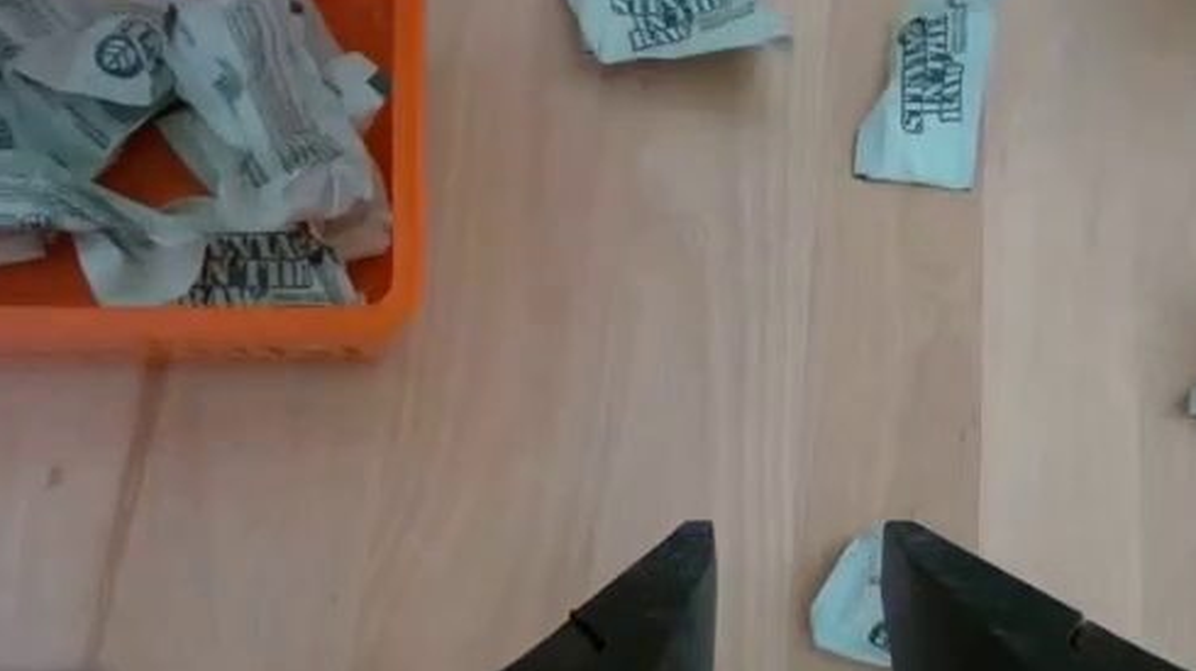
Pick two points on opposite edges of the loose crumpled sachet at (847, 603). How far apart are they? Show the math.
Real size ≈ 2.5 cm
Edges: (844, 547), (851, 659)
Size in the image = √((851 − 844)² + (659 − 547)²) = 112 px
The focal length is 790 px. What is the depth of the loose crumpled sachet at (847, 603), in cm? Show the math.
Depth = focal length × real size / size in the image = 790 × 2.5 / 112 = 17.6 cm
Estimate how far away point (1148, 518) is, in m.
0.208
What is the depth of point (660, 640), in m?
0.070
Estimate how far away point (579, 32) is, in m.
0.200
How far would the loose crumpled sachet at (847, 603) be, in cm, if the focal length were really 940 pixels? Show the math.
Depth = focal length × real size / size in the image = 940 × 2.5 / 112 = 21.0 cm
